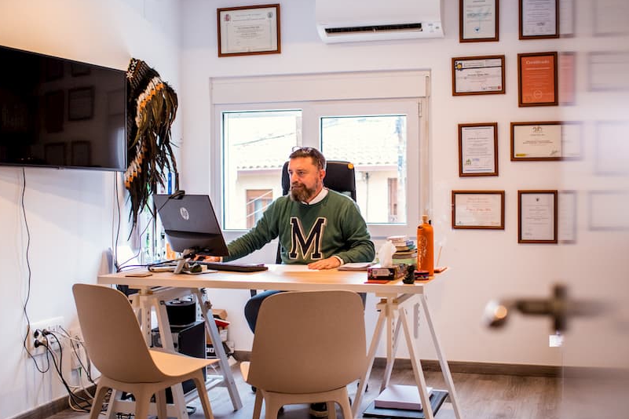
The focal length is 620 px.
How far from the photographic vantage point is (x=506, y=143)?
3984 millimetres

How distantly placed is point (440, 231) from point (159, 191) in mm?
1911

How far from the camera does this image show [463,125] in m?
4.05

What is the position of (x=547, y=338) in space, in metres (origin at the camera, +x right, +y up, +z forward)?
(1.46, -0.81, 3.83)

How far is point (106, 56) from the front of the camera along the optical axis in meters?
3.78

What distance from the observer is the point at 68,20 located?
3.49 m

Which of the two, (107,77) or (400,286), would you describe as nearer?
(400,286)

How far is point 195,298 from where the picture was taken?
11.9 ft

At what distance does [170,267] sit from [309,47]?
2035 mm

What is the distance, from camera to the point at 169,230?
9.85 feet

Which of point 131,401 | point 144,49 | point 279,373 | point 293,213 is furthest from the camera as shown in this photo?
point 144,49

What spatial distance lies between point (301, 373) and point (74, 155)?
6.12 ft

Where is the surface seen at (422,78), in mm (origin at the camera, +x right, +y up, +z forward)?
(725, 879, 4145)

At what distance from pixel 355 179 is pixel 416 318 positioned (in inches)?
39.0

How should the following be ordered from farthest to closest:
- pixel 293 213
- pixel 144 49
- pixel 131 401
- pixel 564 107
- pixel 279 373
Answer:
pixel 144 49 > pixel 293 213 > pixel 131 401 > pixel 279 373 > pixel 564 107

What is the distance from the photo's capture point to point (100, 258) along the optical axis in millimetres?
3712

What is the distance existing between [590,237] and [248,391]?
3546 millimetres

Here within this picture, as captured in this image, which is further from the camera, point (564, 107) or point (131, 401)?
point (131, 401)

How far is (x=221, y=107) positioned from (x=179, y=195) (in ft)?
6.33

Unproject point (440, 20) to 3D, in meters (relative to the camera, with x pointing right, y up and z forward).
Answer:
(0.80, 1.21, 3.94)

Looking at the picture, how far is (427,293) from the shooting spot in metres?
3.94

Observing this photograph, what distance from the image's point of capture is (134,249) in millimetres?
4004

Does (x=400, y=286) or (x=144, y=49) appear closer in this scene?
(x=400, y=286)
